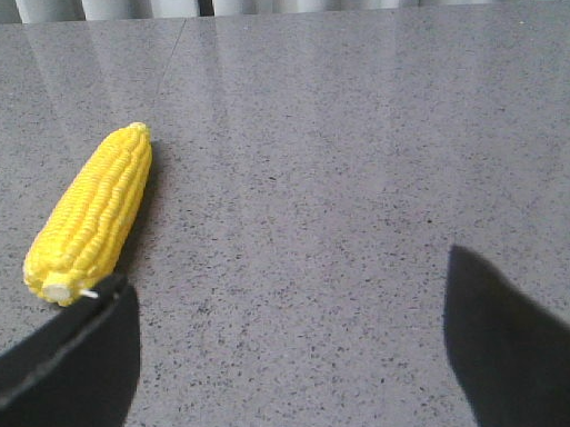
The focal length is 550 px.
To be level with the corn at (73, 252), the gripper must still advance 17.7 centimeters.
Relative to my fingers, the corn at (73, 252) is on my left.
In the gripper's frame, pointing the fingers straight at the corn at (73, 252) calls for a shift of 12.5 centimeters left and 9.0 centimeters down.
